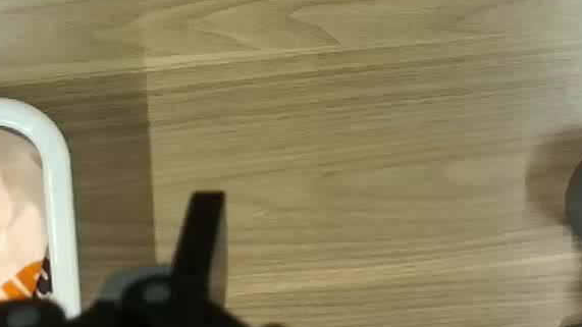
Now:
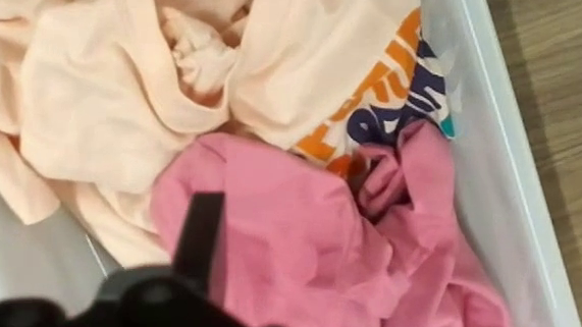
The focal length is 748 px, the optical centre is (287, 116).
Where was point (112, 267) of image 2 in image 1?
out of view
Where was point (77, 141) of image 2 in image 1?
out of view
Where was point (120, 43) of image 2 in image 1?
out of view
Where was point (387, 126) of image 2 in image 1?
out of view
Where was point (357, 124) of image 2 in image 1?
out of view
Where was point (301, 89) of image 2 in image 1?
out of view
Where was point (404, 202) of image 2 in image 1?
out of view
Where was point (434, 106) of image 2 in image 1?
out of view
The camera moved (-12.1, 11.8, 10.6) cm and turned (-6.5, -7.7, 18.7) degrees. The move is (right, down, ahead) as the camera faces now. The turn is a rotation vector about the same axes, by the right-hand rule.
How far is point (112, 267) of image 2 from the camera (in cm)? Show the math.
In image 1: out of view, so can't triangulate
Estimated depth ≈ 45.9 cm
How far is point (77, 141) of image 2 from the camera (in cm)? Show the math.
In image 1: out of view, so can't triangulate
Estimated depth ≈ 36.5 cm
